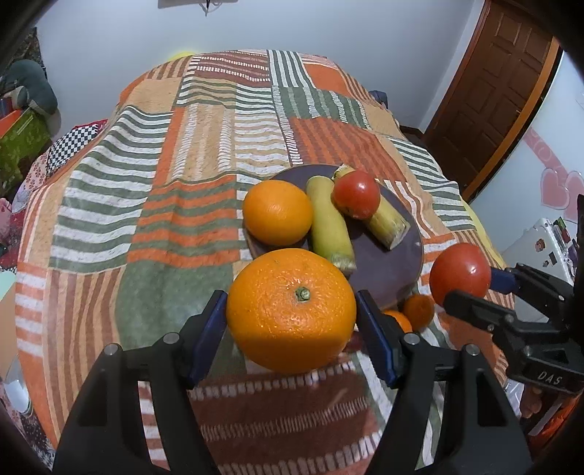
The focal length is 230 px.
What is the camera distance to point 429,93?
1482mm

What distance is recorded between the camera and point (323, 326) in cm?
8.9

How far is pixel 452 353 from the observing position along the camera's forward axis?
6.2 cm

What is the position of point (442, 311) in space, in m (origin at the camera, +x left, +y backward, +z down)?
(-0.163, -0.195, 0.083)

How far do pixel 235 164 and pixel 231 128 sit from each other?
0.099 meters

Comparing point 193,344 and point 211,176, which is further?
point 211,176

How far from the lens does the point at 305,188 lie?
24.1 centimetres

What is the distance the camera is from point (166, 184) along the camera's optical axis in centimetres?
23.9

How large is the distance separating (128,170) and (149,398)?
26.8 cm

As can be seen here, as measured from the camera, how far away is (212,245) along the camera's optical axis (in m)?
0.205

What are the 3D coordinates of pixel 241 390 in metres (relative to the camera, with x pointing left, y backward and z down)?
(0.037, -0.132, 0.112)

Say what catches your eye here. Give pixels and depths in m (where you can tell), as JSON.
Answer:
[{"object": "tomato", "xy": [356, 194], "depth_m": 0.195}, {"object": "dark round plate", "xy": [398, 267], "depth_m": 0.215}, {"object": "striped patchwork bedspread", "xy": [182, 183], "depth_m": 0.242}, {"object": "wooden door", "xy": [500, 91]}]

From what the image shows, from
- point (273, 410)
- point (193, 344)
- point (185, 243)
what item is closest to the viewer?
point (193, 344)

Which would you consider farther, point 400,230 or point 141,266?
point 400,230

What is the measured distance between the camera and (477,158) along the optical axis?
1335mm

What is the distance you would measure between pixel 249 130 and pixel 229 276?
0.245 meters

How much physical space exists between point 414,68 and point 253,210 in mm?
1960

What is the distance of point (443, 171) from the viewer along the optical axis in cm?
172.1
